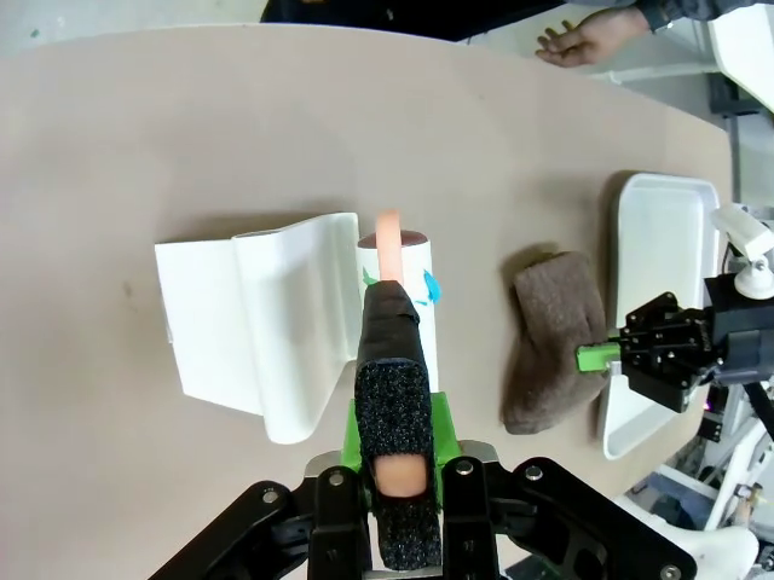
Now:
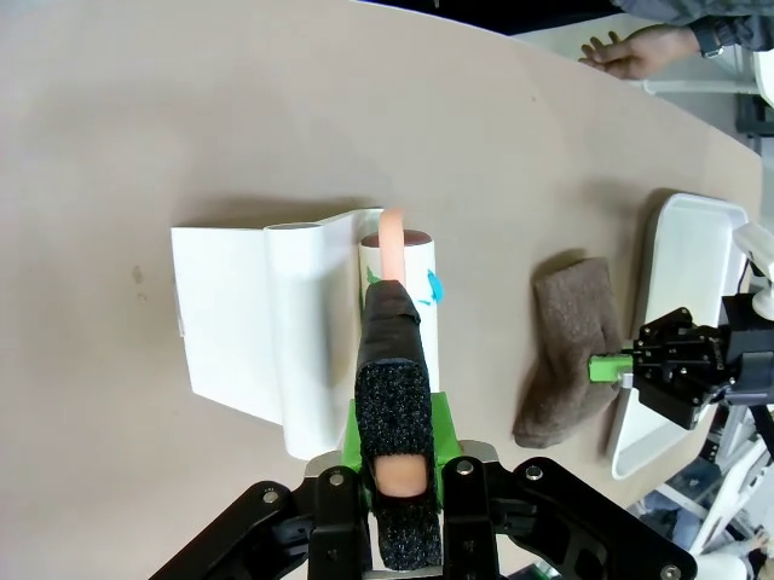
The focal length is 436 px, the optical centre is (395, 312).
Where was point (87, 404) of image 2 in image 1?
[89, 413]
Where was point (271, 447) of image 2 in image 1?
[262, 444]
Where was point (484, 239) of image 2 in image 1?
[446, 234]
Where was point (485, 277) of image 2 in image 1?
[451, 270]
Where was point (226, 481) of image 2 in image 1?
[223, 480]
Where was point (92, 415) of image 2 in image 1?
[94, 423]
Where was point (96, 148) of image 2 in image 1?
[83, 177]
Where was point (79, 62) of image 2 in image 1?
[62, 101]
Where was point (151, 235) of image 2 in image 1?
[137, 252]
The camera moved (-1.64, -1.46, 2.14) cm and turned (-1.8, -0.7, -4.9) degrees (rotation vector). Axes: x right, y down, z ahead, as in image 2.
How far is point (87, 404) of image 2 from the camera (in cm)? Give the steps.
Same point in image 1: (89, 413)
Lens distortion: too large to triangulate
Depth by eye ≈ 22.4 cm
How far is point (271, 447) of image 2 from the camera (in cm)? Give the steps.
Same point in image 1: (262, 444)
Lens distortion: too large to triangulate
Depth by eye ≈ 29.2 cm
